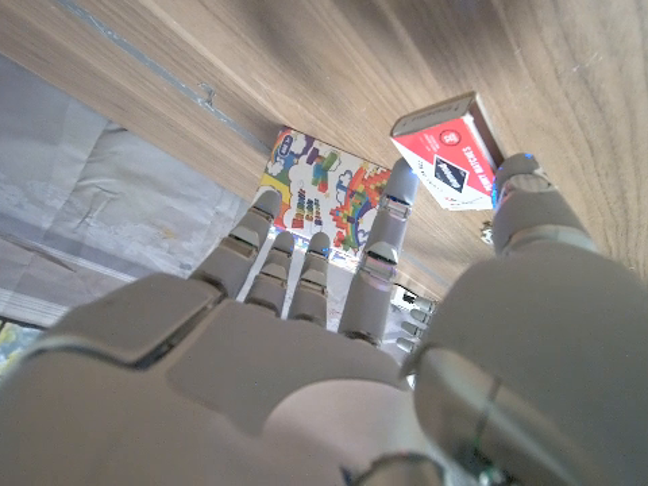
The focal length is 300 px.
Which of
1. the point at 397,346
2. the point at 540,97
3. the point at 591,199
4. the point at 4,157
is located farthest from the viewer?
the point at 397,346

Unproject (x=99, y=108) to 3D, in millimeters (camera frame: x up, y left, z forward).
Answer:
(179, 325, 445)

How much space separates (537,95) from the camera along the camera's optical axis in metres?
0.158

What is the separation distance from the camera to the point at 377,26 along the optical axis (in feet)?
0.519

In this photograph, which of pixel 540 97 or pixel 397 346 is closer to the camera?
pixel 540 97

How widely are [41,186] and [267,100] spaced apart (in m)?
0.384

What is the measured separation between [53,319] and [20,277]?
66 millimetres

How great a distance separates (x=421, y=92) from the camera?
0.611ft

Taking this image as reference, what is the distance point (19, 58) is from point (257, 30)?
1.291 ft

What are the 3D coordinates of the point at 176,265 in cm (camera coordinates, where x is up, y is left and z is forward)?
(-3.7, 26.1, 53.4)

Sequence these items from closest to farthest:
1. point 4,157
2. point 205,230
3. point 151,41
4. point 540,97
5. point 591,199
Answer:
point 540,97
point 591,199
point 151,41
point 4,157
point 205,230

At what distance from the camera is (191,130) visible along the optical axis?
0.383 meters

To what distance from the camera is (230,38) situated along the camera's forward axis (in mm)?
208

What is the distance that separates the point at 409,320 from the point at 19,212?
98.9cm

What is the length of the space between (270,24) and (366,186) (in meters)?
0.140

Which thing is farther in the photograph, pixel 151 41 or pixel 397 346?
pixel 397 346

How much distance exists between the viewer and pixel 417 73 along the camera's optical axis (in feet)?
0.573

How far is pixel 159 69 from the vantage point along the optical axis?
279 mm

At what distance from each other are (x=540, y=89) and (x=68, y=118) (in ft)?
1.856

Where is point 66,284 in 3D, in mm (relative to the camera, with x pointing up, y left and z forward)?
(-56, 375, 442)

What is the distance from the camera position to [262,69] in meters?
0.224

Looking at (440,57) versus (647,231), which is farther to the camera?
(647,231)

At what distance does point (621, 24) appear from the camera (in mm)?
118
